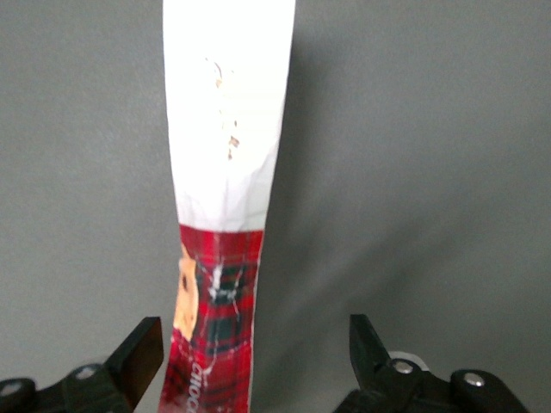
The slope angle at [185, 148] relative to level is 35°.
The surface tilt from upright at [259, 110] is 66°.
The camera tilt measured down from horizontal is 82°.
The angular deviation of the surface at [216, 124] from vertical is 82°.
